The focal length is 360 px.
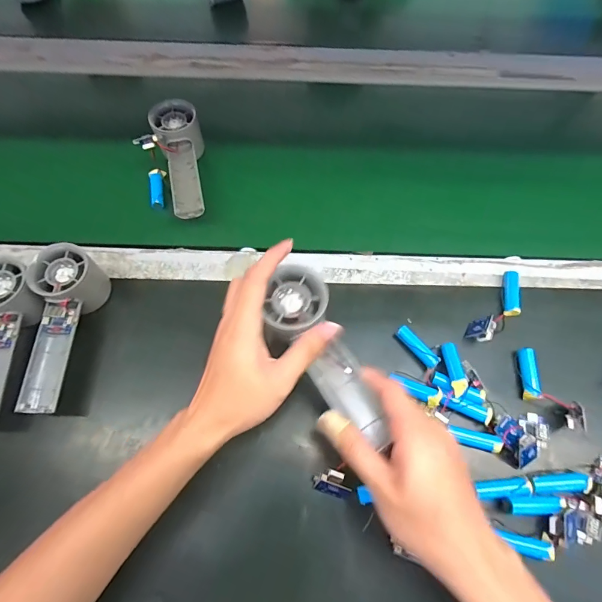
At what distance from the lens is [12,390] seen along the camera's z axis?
32.8cm

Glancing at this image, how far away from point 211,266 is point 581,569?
0.441 metres

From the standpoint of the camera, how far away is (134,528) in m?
0.266

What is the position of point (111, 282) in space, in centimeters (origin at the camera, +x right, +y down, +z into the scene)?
(-21.1, -2.0, 40.6)

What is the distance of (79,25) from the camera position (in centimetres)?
87.8

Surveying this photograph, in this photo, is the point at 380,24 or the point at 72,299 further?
the point at 380,24

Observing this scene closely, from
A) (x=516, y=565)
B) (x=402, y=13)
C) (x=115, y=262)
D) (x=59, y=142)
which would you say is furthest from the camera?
(x=402, y=13)

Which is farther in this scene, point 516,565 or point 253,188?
point 253,188

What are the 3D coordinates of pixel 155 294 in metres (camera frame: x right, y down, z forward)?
(-0.156, -0.007, 0.390)

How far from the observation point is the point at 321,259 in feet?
1.379

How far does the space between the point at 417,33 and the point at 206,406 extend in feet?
3.787

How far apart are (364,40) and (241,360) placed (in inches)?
43.46

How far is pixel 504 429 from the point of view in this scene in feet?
1.106

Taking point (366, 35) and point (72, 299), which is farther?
point (366, 35)

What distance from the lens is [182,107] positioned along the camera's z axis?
45.0 centimetres

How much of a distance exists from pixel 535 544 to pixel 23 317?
50.6 centimetres

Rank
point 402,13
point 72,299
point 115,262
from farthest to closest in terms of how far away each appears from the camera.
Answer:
point 402,13, point 115,262, point 72,299

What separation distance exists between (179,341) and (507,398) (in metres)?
0.342

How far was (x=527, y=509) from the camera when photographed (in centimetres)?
31.0

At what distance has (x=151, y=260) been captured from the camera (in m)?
0.414

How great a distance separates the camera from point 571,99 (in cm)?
97.9

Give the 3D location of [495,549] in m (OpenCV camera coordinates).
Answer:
(0.120, 0.154, 0.226)

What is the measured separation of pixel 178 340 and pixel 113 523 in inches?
6.94
